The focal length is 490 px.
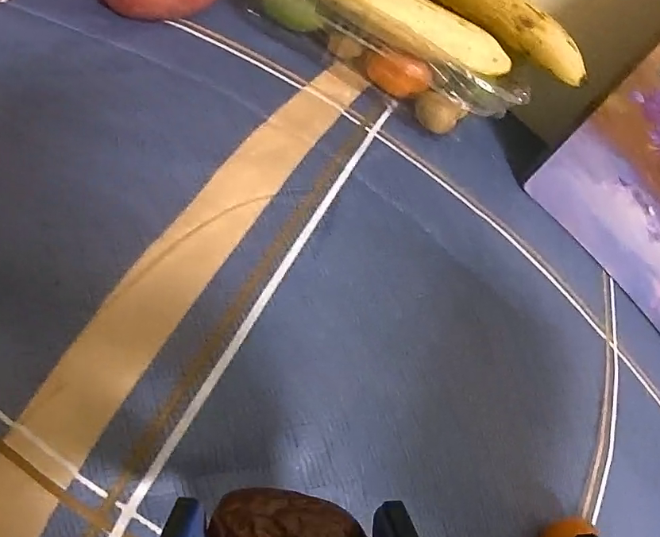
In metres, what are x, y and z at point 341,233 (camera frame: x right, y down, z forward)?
(0.005, -0.015, 0.213)

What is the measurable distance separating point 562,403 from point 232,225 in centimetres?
18.4

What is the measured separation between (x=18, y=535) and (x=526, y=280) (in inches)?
10.44

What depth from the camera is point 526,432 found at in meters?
0.206

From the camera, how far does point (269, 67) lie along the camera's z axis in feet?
0.853

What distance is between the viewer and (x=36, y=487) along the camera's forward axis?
11.2cm

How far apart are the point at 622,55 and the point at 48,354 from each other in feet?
1.348

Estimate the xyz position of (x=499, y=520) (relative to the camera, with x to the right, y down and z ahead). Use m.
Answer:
(0.074, 0.101, 0.177)

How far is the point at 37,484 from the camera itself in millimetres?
113

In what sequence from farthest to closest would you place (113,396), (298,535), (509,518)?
1. (509,518)
2. (113,396)
3. (298,535)

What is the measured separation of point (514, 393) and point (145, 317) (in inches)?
6.51

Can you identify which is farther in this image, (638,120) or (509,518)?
(638,120)

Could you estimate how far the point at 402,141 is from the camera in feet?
0.896

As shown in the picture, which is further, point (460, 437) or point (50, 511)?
point (460, 437)

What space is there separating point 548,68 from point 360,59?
0.384 ft

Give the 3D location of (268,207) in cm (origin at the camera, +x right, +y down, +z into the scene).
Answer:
(-2.5, -2.6, 20.2)

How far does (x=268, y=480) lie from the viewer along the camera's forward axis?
5.72 inches

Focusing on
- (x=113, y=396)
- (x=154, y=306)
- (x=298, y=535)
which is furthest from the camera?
(x=154, y=306)

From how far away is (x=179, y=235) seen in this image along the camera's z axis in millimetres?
177

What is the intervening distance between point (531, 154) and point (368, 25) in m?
0.170

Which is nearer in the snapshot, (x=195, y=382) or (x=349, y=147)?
(x=195, y=382)

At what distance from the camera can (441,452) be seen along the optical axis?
0.180 meters

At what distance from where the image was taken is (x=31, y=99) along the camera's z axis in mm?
183
